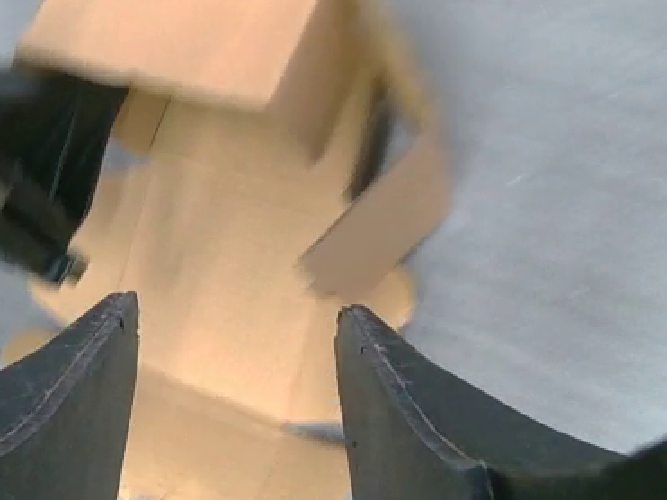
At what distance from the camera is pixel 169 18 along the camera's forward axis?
229 mm

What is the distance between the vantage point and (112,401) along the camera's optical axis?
12.1 cm

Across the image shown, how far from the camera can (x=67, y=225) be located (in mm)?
264

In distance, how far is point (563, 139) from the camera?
1.024ft

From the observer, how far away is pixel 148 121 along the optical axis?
13.71 inches

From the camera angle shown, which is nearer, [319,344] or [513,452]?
[513,452]

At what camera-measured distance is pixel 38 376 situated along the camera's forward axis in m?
0.095

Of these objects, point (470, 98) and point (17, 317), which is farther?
point (17, 317)

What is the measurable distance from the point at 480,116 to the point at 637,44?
0.069 m

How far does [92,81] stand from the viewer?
0.889ft

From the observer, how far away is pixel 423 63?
32.8cm

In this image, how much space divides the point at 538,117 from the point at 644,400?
0.123m

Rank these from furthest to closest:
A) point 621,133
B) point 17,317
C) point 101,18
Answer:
point 17,317, point 621,133, point 101,18

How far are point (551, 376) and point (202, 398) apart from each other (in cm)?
15.5

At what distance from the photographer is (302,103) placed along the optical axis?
0.242m

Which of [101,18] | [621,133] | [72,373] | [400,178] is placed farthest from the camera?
[621,133]

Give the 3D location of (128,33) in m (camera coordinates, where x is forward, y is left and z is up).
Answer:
(0.232, 0.070, 0.074)

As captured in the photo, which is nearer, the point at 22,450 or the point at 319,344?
the point at 22,450

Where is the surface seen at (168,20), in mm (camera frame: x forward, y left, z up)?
(230, 56, 77)

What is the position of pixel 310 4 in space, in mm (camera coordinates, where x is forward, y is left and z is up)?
(218, 7, 76)

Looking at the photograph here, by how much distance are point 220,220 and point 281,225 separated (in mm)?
31

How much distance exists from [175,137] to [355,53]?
4.73 inches

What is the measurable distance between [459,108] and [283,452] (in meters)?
0.174
